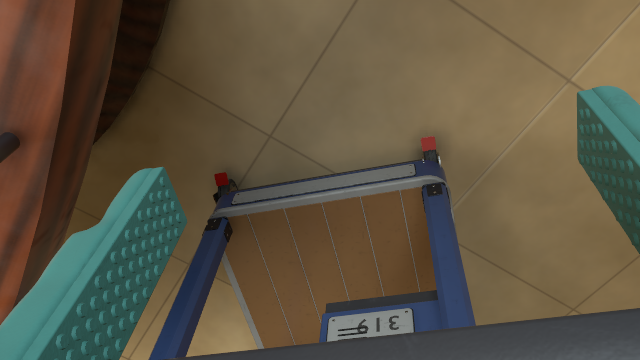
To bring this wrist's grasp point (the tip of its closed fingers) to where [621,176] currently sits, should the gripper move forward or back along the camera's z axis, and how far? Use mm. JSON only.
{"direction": "back", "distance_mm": 38}

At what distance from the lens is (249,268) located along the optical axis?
52.44 inches

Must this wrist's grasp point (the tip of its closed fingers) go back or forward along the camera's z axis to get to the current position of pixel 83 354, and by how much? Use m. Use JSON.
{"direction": "back", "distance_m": 0.042}

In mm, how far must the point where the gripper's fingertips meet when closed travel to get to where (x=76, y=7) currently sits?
336

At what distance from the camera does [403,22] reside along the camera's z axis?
1.161 m

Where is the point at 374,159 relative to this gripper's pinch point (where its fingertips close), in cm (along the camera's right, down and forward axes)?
(12.0, -4.5, 118.2)

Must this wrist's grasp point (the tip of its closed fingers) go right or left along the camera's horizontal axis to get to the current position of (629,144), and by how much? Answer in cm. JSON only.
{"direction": "right", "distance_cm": 5.0}

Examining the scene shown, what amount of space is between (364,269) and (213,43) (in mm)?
621

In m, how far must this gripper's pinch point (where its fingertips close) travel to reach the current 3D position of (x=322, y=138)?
1.168

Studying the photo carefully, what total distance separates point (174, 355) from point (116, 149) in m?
0.644

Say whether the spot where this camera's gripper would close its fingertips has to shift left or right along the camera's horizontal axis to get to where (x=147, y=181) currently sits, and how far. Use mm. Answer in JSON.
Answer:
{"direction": "left", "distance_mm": 59}

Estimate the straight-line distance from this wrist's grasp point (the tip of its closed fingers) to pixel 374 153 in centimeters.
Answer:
118.1

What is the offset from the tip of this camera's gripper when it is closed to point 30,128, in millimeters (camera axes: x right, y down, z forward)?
(-246, -37, 295)

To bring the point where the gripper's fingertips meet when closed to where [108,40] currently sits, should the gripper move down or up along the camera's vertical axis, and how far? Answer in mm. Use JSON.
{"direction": "up", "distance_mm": 115}

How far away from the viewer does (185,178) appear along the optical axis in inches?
55.39

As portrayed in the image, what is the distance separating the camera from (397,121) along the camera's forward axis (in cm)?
127.8

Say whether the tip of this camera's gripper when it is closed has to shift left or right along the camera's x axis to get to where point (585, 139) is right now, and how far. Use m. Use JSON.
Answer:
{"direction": "right", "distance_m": 0.053}

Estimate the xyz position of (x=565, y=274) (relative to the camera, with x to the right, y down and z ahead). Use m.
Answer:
(0.651, 0.251, 1.466)

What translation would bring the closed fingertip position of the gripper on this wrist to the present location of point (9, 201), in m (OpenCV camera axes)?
(-0.284, 0.024, 0.333)

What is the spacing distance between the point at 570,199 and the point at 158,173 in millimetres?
1362
